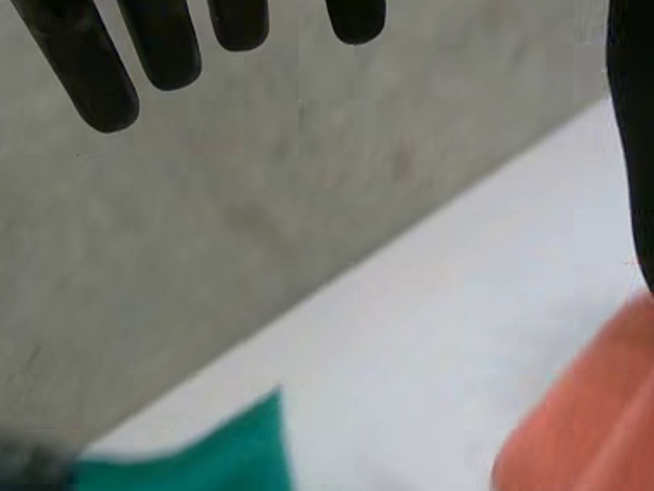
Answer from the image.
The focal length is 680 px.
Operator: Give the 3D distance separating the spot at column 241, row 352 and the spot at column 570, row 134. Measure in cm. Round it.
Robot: 45 centimetres
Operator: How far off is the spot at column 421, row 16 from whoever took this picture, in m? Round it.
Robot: 0.74 metres
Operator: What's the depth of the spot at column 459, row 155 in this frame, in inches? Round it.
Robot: 31 inches
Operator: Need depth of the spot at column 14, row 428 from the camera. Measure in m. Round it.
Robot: 0.63 metres
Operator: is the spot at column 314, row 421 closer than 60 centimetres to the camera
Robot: yes
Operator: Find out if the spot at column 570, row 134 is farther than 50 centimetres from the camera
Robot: yes
